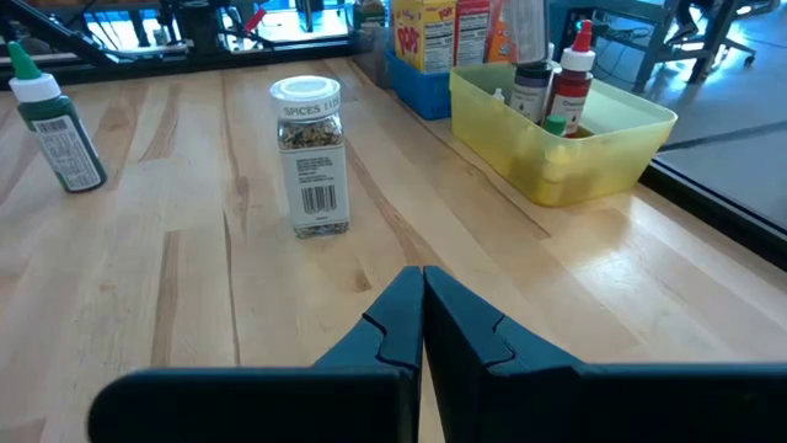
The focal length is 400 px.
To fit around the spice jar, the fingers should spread 41mm.
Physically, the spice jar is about 110mm in length.
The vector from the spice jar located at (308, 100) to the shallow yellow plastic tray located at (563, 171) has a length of 199mm.
